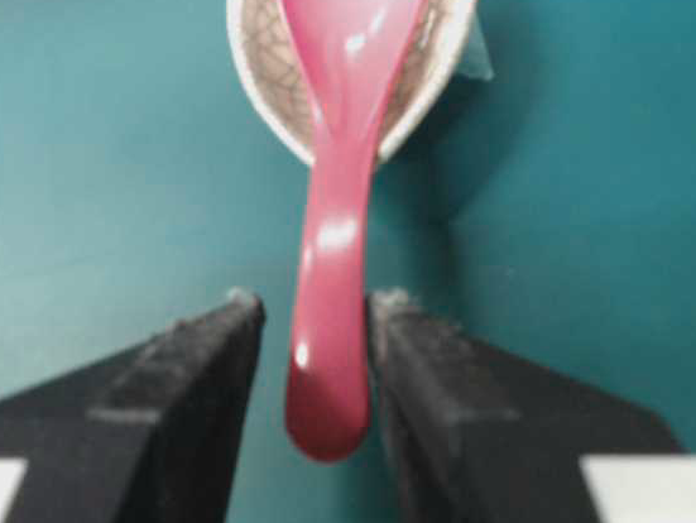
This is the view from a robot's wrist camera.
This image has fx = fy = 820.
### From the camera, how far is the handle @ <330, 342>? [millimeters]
The depth is 153 mm.

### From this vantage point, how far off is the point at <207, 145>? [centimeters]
It's 23 cm away.

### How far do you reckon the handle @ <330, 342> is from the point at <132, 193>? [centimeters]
Approximately 10 cm.

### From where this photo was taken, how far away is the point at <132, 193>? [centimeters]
Somewhere near 23 cm.

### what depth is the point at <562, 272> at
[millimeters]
The camera is 195 mm from the point at <562, 272>.

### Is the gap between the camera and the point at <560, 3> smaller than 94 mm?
No.

